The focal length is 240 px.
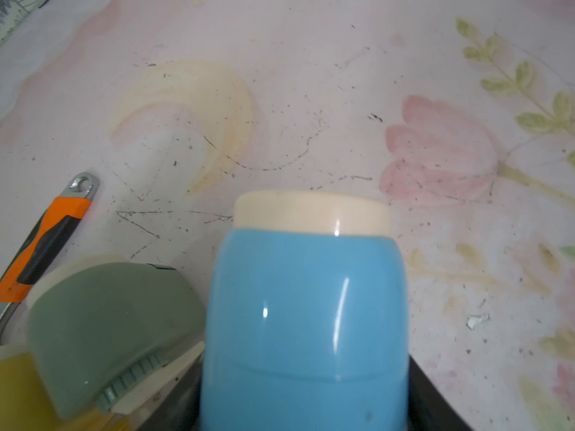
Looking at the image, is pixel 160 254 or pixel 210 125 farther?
pixel 210 125

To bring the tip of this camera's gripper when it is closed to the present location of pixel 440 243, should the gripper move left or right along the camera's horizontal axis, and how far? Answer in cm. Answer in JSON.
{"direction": "right", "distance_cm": 11.8}

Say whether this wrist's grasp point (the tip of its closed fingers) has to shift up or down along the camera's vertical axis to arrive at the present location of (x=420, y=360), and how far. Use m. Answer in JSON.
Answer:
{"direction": "down", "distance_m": 0.052}

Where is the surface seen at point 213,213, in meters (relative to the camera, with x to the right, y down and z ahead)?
(-0.066, -0.002, 0.223)

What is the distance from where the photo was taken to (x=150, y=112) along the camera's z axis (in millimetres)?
258

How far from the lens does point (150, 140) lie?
9.84 inches

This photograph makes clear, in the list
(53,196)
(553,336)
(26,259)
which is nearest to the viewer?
(553,336)

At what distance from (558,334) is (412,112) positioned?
0.197 m

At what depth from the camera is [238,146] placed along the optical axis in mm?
235

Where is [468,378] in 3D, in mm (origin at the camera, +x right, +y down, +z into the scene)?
(130, 110, 168)

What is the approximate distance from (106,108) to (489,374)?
0.410 meters

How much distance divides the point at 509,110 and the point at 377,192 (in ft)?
0.472

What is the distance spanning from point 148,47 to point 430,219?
13.42 inches

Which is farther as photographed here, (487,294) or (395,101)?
(395,101)

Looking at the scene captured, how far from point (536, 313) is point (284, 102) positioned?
26.5 centimetres

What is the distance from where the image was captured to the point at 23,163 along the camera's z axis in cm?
26.5

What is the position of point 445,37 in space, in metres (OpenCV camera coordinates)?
(0.161, -0.170, 0.231)

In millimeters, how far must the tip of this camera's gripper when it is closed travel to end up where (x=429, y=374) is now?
137

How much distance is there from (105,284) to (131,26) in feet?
0.973

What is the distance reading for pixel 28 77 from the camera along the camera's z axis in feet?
0.960

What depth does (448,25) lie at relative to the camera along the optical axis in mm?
234

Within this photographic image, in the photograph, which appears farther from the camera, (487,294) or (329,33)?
(329,33)

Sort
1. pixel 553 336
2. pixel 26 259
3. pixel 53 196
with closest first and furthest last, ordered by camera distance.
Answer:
1. pixel 553 336
2. pixel 26 259
3. pixel 53 196

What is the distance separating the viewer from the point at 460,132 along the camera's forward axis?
0.680ft

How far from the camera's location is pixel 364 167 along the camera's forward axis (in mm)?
213

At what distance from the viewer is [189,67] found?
0.265m

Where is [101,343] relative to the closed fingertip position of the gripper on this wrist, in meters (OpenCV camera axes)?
(-0.098, 0.011, 0.032)
